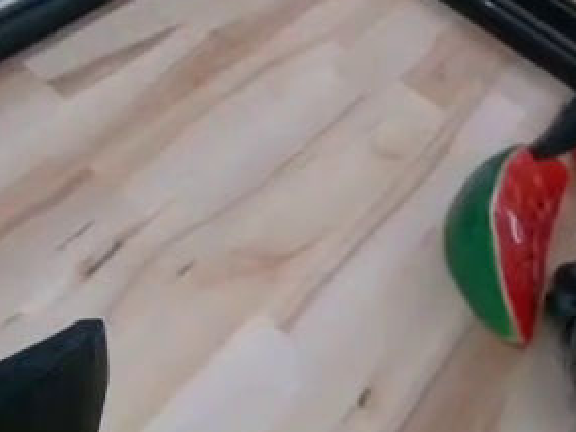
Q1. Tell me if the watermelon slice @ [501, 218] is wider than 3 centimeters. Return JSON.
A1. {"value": true}

